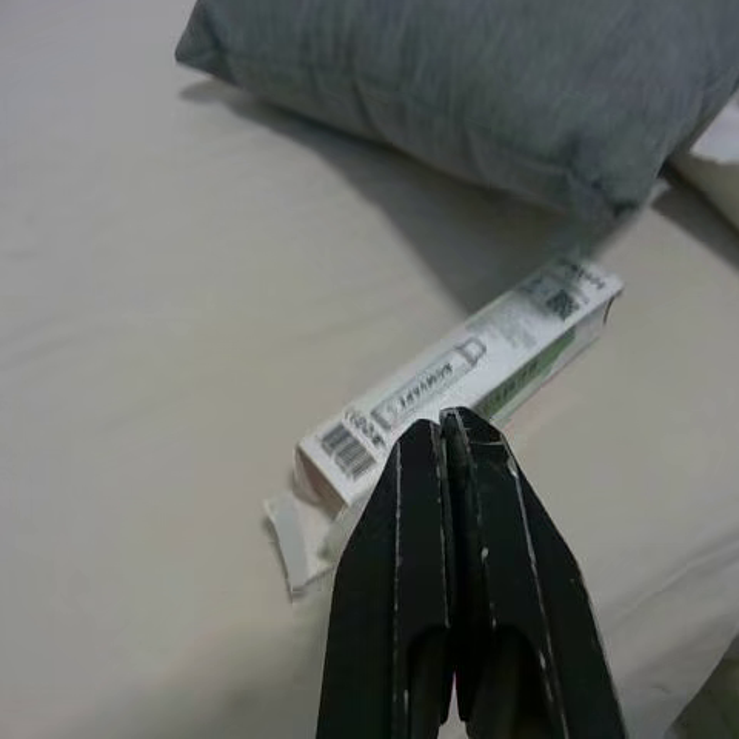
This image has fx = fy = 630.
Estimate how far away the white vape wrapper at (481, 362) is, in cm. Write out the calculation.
Real size ≈ 16.5 cm
Edge pixels: (275, 536), (597, 266)
Apparent size = √((597 − 275)² + (536 − 266)²) = 420 px
Depth = focal length × real size ÷ apparent size = 630 × 16.5 ÷ 420 = 24.8 cm
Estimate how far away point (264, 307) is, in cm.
30.9
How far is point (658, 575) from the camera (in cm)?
23.3
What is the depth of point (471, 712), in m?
0.07
